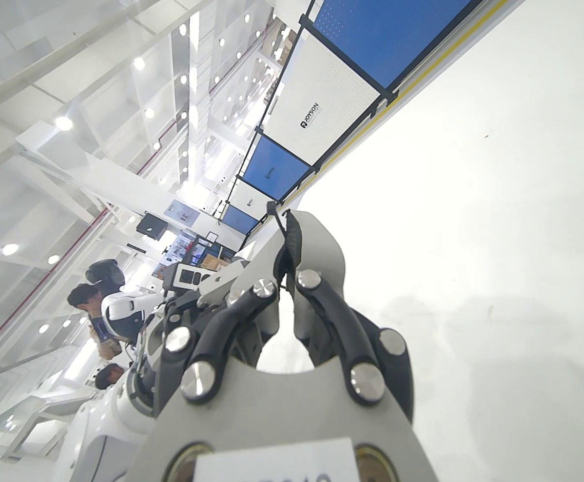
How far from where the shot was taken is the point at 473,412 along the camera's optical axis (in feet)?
0.443

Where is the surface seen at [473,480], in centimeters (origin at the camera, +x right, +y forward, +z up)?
(9.7, 12.2, -12.8)

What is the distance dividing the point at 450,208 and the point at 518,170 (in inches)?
2.17

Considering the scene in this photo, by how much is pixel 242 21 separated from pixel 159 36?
2.602m

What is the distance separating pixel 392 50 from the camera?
1.761m

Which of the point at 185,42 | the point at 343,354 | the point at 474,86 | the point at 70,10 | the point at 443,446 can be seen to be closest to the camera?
the point at 343,354

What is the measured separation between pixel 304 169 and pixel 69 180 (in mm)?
4175

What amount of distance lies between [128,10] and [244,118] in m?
2.951

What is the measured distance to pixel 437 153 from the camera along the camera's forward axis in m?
0.270

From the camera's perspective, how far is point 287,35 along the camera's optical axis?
5.629 m

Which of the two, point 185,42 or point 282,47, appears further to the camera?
point 282,47

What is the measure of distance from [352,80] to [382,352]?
2.620 meters

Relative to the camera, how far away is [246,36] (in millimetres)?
5707

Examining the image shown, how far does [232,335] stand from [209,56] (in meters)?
7.196

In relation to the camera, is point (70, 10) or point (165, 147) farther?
point (165, 147)

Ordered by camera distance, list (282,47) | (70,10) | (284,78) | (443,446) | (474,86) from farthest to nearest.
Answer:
(282,47)
(70,10)
(284,78)
(474,86)
(443,446)

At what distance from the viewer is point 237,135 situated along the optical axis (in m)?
6.064

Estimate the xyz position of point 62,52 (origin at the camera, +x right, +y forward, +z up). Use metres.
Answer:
(-3.841, 3.419, 3.167)

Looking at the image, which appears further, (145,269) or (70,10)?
(145,269)

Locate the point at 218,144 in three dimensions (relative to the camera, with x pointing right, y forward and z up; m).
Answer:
(-2.057, 6.116, 2.804)

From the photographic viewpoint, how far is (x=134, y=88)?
4.424 meters

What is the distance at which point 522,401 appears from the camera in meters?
0.120

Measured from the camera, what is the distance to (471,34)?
134.8 cm
